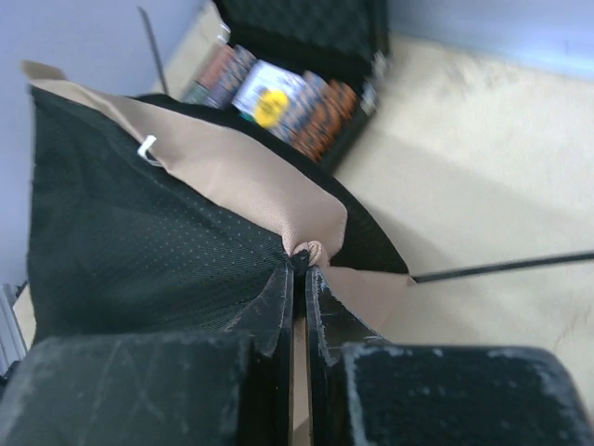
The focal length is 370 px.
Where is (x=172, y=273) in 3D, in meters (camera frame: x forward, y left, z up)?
(0.199, 0.072, -0.025)

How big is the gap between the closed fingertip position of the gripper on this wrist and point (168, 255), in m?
0.091

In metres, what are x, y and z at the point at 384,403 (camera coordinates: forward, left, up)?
(0.030, -0.007, -0.014)

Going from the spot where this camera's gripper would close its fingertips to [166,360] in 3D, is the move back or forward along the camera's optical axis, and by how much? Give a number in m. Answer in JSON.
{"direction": "back", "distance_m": 0.117}

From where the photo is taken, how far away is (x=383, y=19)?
0.341 m

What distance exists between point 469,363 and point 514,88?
1.284 feet

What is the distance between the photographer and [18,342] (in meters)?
0.642

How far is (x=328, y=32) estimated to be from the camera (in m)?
0.405

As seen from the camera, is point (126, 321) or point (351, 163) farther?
point (351, 163)

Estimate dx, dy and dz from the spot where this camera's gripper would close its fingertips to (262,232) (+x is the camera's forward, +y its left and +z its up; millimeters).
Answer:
(16, 18, 16)

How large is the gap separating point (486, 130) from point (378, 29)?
0.465 ft

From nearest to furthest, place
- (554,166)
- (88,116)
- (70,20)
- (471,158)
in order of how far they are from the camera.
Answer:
(88,116), (554,166), (471,158), (70,20)

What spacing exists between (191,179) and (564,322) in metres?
0.285

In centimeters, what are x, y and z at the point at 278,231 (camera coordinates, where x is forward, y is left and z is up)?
(15.8, 1.1, -0.1)

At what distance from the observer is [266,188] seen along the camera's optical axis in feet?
0.588

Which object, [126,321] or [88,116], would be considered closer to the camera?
[126,321]

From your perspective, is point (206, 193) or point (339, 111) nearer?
point (206, 193)

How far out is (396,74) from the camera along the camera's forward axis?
416 mm

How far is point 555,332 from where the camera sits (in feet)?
0.892

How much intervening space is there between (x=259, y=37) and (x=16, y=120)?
44.9cm

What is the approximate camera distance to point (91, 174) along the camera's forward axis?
10.36 inches

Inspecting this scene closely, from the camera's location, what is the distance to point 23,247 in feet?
2.351

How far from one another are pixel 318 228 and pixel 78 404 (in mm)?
132

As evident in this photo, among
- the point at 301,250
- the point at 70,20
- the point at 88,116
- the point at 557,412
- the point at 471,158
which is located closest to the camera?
the point at 557,412

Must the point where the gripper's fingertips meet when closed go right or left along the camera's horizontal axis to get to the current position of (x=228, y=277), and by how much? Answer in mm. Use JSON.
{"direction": "left", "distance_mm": 36}

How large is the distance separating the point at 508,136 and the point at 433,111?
0.078 m

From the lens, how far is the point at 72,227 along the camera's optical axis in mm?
262
